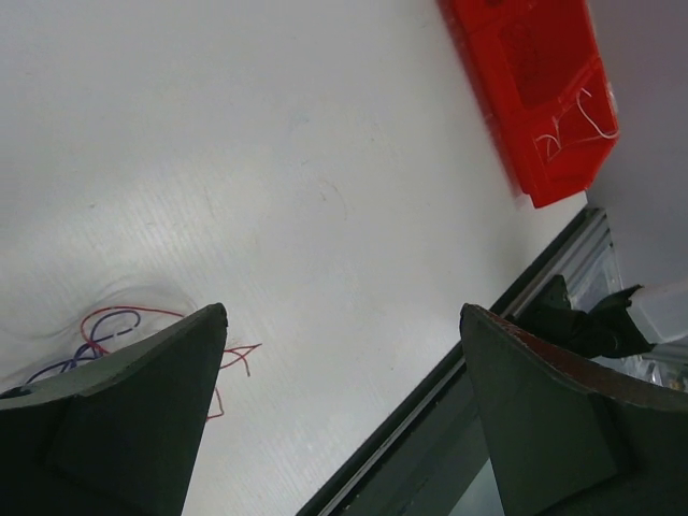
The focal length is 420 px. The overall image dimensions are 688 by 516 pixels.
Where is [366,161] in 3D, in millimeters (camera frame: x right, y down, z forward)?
(19, -100, 413)

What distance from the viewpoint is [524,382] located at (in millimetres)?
96

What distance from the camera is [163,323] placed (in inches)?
11.79

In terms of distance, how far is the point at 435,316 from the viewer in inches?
18.99

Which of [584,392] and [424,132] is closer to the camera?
[584,392]

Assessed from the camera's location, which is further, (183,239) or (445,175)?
(445,175)

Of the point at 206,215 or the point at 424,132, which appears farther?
the point at 424,132

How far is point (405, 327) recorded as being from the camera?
0.45 metres

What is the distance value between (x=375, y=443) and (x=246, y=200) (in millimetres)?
276

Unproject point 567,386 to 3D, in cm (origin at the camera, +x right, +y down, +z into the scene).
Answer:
(4.1, 2.3, 7.7)

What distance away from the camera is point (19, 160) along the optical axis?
0.810 ft

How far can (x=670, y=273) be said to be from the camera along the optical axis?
2.426 feet

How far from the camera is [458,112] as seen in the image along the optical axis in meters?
0.50

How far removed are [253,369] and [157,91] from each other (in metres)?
0.22

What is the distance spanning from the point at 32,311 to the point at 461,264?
0.42 metres

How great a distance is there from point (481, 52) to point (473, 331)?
0.45 metres

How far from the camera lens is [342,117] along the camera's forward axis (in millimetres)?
394

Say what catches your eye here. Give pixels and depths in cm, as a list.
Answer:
- red tray [532,86]: 55.7 cm
